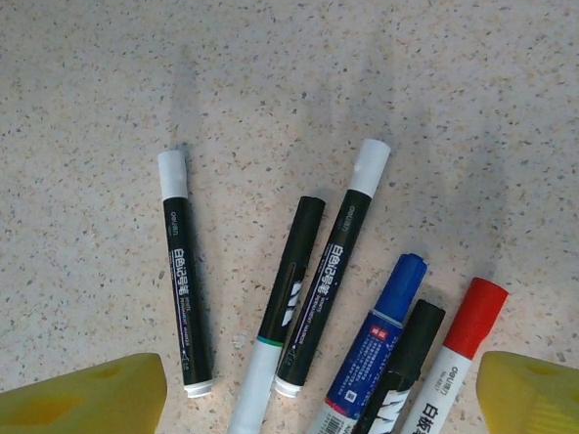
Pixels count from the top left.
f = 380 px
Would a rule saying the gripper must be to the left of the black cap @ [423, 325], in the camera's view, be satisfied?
yes

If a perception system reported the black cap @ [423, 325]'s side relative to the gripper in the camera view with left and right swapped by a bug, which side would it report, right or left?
left

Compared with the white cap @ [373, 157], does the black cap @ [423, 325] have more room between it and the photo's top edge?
yes

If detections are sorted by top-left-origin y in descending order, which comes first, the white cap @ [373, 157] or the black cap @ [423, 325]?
the black cap

